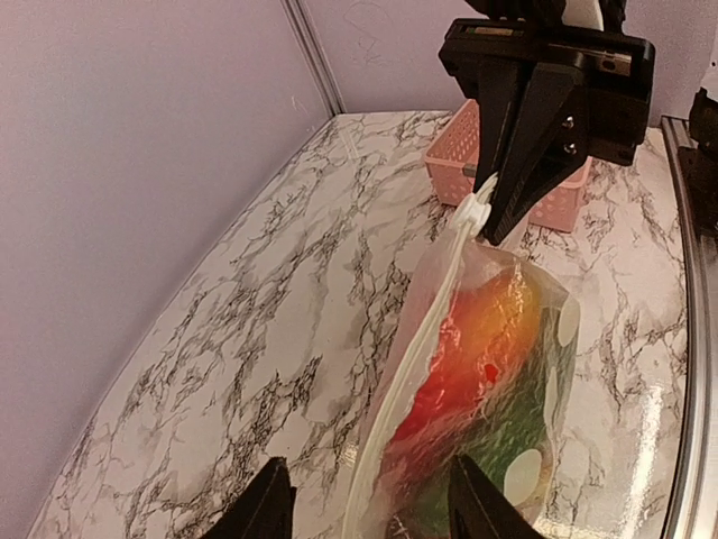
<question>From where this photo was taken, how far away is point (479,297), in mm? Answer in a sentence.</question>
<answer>The depth of point (479,297) is 154 mm.</answer>
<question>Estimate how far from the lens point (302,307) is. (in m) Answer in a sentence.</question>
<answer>In camera coordinates, point (302,307) has a depth of 0.478 m.</answer>
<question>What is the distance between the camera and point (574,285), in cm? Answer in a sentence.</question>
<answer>The distance between the lens and point (574,285) is 37.3 cm.</answer>
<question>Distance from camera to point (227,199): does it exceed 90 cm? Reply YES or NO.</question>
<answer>NO</answer>
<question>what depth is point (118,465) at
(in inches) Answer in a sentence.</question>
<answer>The distance from the camera to point (118,465) is 15.5 in.</answer>
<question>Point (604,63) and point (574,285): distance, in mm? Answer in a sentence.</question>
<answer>A straight line from point (604,63) to point (574,285) would be 299 mm long.</answer>
